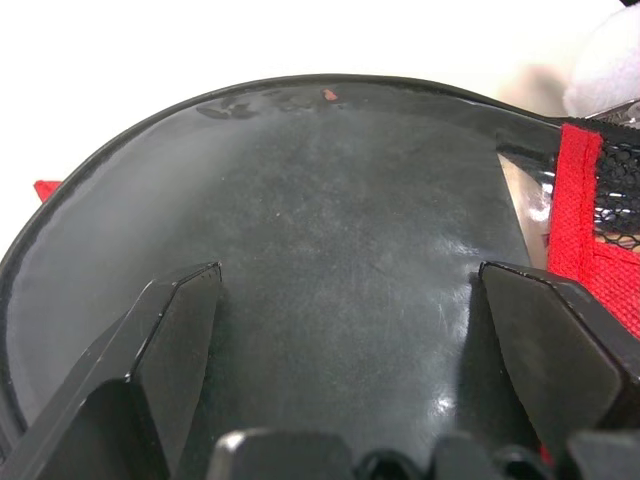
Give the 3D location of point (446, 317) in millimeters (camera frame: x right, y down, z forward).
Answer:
(34, 20, 107)

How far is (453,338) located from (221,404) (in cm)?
6.1

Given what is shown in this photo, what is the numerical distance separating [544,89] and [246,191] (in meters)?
0.154

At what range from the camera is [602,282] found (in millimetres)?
97

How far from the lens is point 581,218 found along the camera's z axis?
0.112m

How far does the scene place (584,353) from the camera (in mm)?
66

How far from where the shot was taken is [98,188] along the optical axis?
0.470ft

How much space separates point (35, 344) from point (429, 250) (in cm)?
11.4

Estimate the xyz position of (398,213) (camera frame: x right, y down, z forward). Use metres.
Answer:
(0.026, -0.010, 0.131)

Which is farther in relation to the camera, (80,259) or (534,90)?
(534,90)

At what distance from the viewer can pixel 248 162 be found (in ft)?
0.486

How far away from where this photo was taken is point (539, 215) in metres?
0.127

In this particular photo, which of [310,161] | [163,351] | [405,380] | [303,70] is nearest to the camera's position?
[163,351]

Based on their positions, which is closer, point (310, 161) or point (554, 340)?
point (554, 340)

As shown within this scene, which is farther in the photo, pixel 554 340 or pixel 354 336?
pixel 354 336

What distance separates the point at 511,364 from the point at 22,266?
0.142 meters

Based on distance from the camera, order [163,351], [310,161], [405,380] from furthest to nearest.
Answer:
[310,161], [405,380], [163,351]

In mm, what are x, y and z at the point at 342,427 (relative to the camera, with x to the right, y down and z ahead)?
(5, 43, 93)

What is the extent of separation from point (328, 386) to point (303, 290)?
0.029 meters

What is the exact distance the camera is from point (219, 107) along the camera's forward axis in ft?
0.555

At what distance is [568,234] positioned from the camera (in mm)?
109

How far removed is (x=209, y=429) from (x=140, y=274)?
0.176 feet

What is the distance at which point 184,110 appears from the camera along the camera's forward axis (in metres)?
0.168
